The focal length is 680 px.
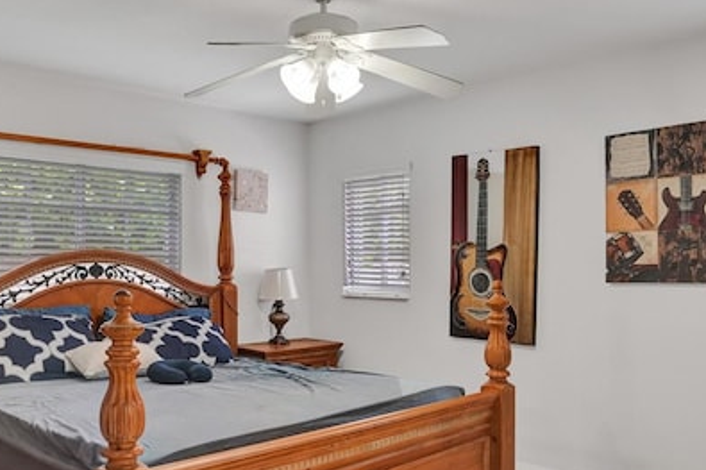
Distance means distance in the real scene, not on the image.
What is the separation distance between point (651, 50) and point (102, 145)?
10.6ft

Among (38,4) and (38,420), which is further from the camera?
(38,4)

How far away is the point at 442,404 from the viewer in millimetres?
2951

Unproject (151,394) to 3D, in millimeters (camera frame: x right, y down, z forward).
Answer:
(-935, 737, 3053)

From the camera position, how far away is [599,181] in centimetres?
402

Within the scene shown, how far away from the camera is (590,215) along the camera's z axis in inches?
160

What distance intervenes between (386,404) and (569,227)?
1.81 metres

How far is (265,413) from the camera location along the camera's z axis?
266cm

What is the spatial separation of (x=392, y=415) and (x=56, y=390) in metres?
1.60

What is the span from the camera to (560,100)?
420cm

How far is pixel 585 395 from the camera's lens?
4016 mm

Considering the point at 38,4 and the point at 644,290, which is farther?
the point at 644,290

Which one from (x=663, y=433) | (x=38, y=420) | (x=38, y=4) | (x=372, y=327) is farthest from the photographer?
(x=372, y=327)

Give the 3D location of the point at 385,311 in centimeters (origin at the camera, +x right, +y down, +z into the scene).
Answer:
(23, 57, 504)

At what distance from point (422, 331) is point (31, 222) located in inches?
105

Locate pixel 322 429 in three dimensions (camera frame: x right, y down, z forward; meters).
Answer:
(-0.12, 0.73, 2.53)

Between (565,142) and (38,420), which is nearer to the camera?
(38,420)

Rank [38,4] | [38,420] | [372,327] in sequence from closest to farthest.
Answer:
[38,420], [38,4], [372,327]

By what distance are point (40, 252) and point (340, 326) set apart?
7.66 feet

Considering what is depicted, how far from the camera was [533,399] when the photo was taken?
14.0ft

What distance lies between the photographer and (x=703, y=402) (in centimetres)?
360

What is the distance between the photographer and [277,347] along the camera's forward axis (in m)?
4.83

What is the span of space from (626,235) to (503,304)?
1.08 metres
